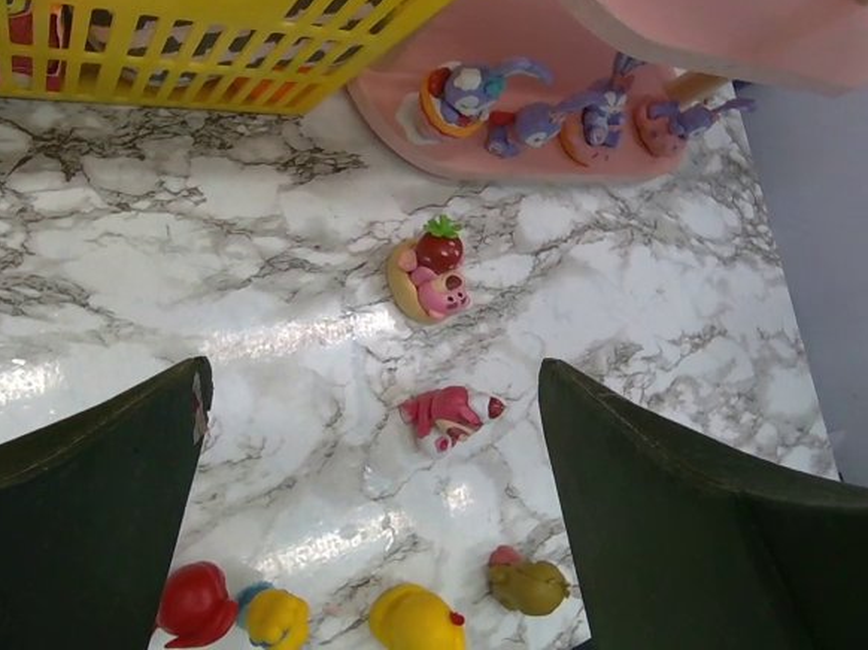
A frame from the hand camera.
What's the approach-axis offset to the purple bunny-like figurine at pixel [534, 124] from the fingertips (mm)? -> 280
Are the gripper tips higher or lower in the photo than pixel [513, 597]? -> higher
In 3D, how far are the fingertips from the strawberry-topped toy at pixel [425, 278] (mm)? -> 247
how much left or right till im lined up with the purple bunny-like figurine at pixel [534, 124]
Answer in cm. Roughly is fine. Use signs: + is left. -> -10
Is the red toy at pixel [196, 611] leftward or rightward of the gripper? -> left
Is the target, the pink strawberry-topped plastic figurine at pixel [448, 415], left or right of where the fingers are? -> right
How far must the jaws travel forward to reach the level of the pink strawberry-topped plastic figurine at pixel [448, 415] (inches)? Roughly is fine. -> 4
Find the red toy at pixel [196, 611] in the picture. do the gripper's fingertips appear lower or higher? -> higher
